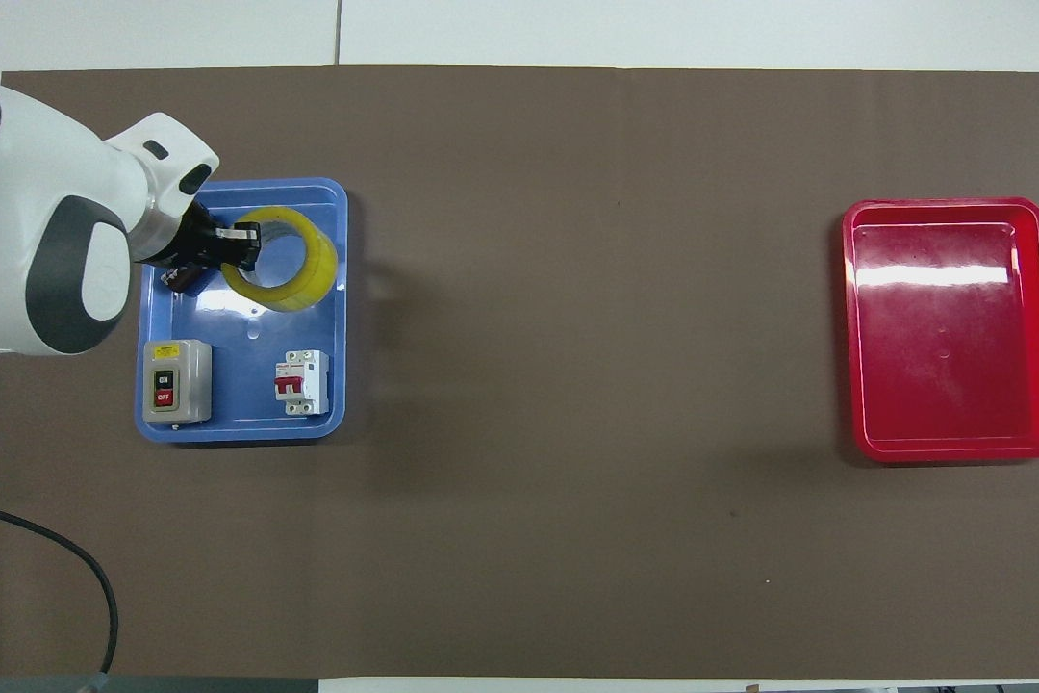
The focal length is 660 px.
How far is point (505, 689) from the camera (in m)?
0.813
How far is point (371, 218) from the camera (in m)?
0.879
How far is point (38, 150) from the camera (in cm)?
43.1
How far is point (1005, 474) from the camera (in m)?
0.840
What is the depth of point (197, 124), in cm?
88.7
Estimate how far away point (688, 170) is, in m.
0.884
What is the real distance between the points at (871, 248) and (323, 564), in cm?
80.8
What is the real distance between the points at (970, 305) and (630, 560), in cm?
54.6
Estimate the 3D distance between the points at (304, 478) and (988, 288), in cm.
91.5
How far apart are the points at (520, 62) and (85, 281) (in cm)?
61.4
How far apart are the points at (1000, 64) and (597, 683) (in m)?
0.977
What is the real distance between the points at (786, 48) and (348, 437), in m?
0.785
